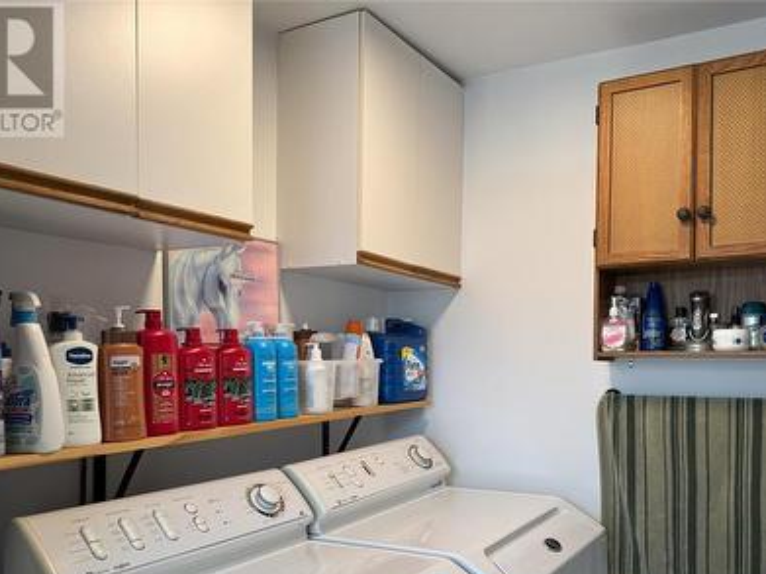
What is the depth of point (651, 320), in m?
2.17
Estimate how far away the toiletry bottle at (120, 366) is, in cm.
146.1
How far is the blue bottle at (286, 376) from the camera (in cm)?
193.2
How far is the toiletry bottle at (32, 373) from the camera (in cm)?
130.3
